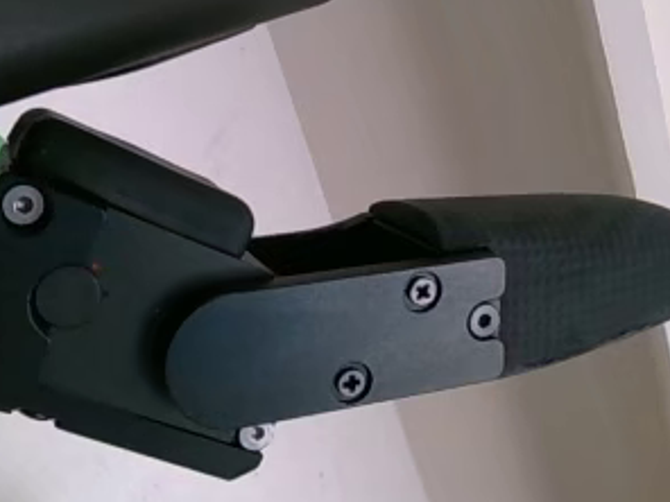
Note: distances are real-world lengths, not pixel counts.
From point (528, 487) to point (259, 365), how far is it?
71.6cm

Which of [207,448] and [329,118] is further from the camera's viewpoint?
[329,118]

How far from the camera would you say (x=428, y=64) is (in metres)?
0.638

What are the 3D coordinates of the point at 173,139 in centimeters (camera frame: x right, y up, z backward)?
(-7.9, 5.5, -42.9)

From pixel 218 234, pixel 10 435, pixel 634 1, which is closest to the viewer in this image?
pixel 218 234

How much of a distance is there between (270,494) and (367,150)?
0.296m

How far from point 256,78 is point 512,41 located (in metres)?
0.186

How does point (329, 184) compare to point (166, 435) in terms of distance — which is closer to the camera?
point (166, 435)

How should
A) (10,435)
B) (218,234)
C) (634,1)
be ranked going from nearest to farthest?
(218,234)
(10,435)
(634,1)

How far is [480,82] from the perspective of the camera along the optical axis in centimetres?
64.1

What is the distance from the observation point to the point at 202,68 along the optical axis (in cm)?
48.9

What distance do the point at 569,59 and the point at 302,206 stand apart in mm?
216

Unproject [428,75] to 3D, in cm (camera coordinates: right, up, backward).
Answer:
(6.7, 12.7, -64.1)

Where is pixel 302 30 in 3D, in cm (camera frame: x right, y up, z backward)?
(-2.4, 15.9, -63.1)

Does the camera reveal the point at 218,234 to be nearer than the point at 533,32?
Yes

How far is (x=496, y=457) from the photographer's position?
29.54 inches

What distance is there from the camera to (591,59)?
0.629 m

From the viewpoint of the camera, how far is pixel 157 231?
0.272 feet

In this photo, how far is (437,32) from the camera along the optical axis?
24.78 inches

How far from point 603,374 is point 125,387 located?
2.213 feet

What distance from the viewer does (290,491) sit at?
473 mm

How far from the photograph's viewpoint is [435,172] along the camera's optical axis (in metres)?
0.667
